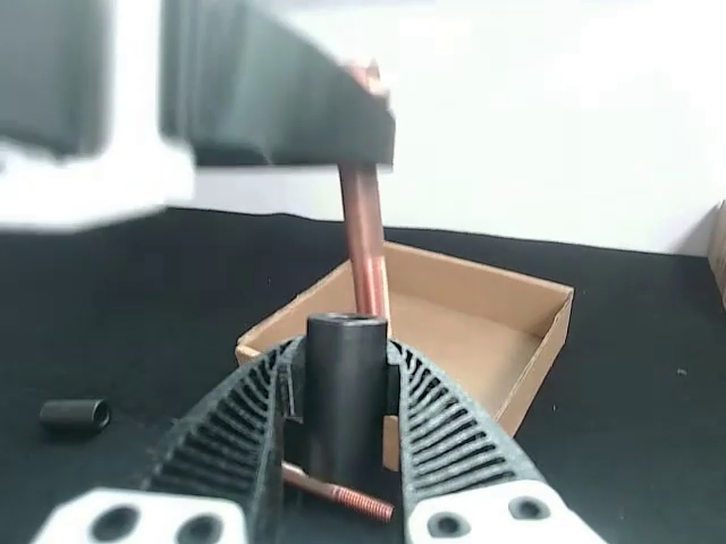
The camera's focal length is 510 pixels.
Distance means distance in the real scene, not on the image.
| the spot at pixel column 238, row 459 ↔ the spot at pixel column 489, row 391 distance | 26.6 cm |
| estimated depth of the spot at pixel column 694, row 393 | 31.1 cm |
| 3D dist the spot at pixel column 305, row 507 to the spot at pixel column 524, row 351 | 18.2 cm |
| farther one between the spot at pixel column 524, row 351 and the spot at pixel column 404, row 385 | The spot at pixel column 524, row 351 |
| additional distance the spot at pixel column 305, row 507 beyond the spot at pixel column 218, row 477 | 18.4 cm |
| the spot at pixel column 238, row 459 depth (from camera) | 8.8 cm |
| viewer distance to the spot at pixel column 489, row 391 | 32.8 cm |
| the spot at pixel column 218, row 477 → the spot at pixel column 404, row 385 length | 4.3 cm |
